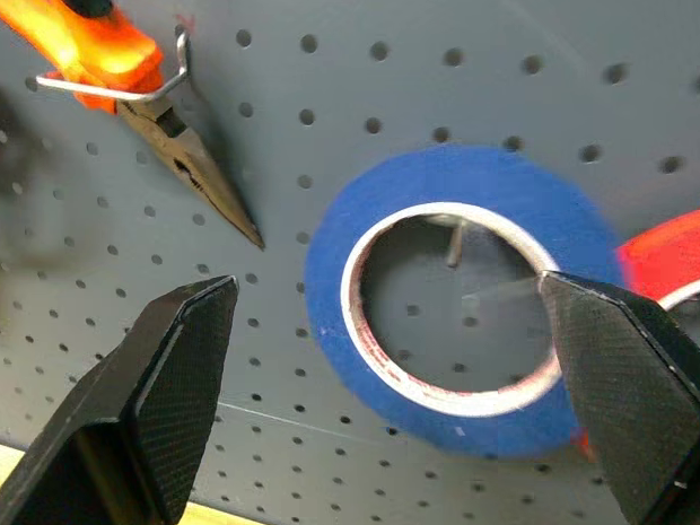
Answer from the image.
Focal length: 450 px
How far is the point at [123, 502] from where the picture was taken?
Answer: Measured from the camera, the point at [123, 502] is 2.4 inches away.
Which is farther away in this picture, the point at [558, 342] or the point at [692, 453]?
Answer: Checking the point at [558, 342] against the point at [692, 453], the farther from the camera turns out to be the point at [558, 342].
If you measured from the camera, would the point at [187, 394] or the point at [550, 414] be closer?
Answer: For the point at [187, 394] versus the point at [550, 414], closer to the camera is the point at [187, 394].
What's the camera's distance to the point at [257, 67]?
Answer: The distance between the lens and the point at [257, 67] is 5.6 inches.
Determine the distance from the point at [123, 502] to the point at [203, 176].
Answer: The segment joining the point at [123, 502] and the point at [203, 176] has a length of 4.4 inches.
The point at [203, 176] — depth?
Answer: Along the camera's viewing axis, the point at [203, 176] is 5.9 inches out.
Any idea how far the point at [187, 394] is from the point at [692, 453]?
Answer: The point at [187, 394] and the point at [692, 453] sit about 3.0 inches from each other.
